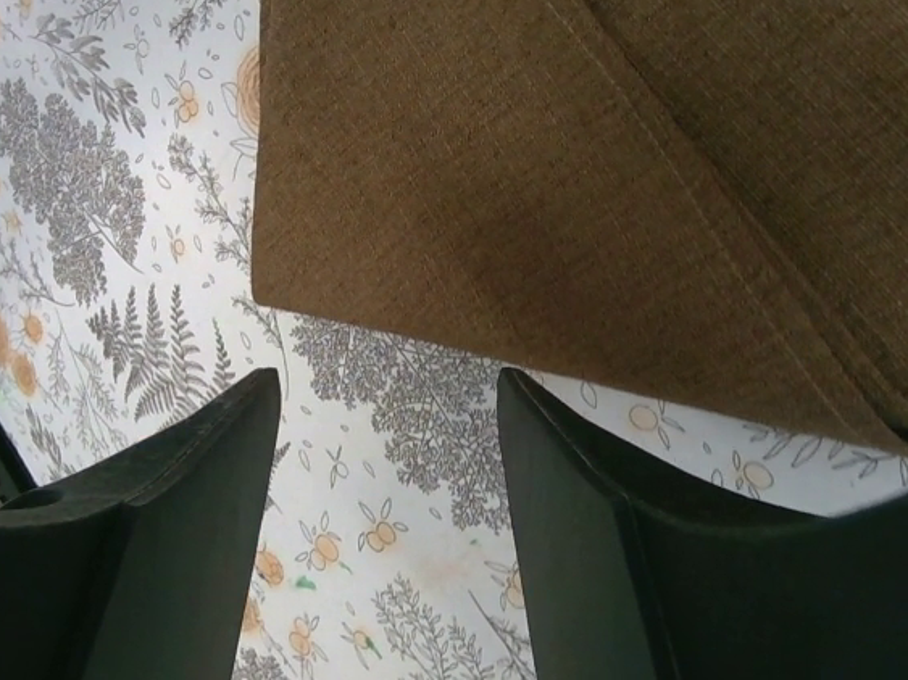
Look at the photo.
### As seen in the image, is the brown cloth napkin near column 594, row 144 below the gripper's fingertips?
No.

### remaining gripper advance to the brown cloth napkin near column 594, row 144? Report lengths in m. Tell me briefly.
Roughly 0.071 m.

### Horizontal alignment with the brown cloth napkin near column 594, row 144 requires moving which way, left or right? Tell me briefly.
That's right.

